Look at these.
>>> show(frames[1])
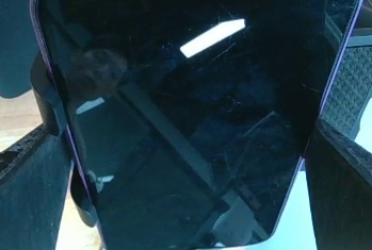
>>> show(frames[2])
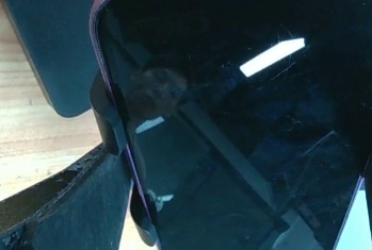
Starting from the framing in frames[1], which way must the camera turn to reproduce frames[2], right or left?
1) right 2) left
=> 2
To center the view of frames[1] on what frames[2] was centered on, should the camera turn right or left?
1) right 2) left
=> 2
